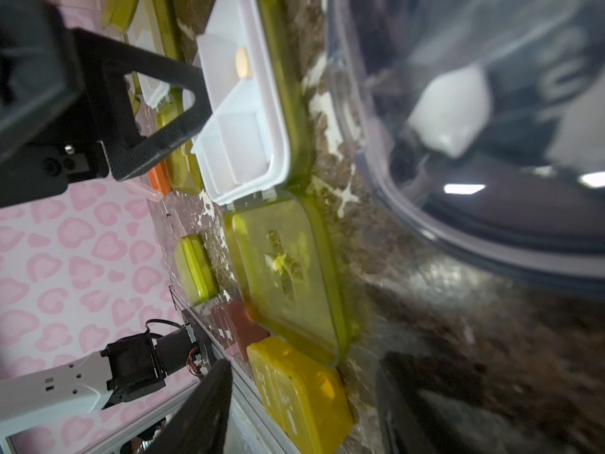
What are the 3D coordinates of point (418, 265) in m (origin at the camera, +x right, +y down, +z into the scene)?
(0.033, 0.010, 0.074)

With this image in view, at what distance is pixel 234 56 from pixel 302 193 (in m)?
0.06

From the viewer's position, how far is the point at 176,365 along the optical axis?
0.45 m

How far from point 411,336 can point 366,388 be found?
0.04m

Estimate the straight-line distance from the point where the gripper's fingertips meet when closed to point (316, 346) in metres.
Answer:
0.03

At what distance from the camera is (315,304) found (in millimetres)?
117

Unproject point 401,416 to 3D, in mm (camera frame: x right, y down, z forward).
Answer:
(28, 50, 71)

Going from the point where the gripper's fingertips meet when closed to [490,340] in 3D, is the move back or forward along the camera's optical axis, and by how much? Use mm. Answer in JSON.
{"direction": "back", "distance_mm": 32}

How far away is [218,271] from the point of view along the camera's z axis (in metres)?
0.25

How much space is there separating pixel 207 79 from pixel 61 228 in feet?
2.46

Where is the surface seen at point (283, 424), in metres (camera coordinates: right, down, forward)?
(-0.010, 0.095, 0.131)

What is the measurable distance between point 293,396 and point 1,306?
81.2 centimetres

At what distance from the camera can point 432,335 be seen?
7.6 cm

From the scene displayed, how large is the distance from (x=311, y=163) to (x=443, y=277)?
0.189 ft

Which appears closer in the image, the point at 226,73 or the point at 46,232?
the point at 226,73

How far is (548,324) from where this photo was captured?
5.3 cm

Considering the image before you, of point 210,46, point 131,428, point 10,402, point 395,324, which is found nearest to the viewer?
point 395,324

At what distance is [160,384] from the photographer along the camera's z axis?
1.407 feet

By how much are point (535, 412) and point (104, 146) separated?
19.0 centimetres

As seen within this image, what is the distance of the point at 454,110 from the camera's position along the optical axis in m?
0.05

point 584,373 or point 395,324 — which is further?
point 395,324

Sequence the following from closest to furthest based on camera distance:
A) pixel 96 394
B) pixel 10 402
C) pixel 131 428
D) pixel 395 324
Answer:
1. pixel 395 324
2. pixel 10 402
3. pixel 96 394
4. pixel 131 428

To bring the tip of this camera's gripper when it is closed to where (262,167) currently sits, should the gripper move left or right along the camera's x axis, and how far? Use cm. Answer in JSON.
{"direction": "left", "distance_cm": 1.8}

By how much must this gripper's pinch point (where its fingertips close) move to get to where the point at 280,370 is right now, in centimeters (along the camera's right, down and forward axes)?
(-1.1, 1.2, 2.4)

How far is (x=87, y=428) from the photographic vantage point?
0.63 m

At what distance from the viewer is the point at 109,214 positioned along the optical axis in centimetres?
66.7

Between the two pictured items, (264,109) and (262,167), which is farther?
(262,167)
